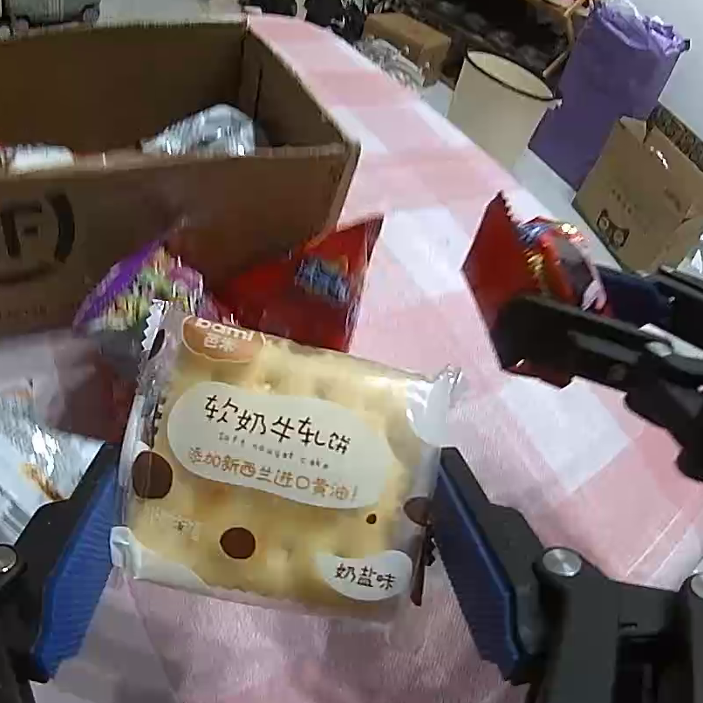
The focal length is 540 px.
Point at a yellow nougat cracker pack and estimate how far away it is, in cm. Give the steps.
Location: (278, 479)
Endpoints: (126, 436), (428, 502)
Size in the image = √((428 - 126)² + (502 - 436)²) = 309 px
Physical size ≈ 6.6 cm
Distance from the camera = focal length · physical size / size in the image = 540 · 6.6 / 309 = 11.5 cm
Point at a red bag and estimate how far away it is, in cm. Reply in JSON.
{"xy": [309, 283], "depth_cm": 31.9}
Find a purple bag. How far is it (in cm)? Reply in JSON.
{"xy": [134, 296], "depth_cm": 23.7}
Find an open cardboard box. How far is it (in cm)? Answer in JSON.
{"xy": [139, 204], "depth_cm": 28.9}
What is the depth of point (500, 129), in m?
1.579
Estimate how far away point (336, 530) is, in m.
0.103
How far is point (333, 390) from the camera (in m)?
0.113
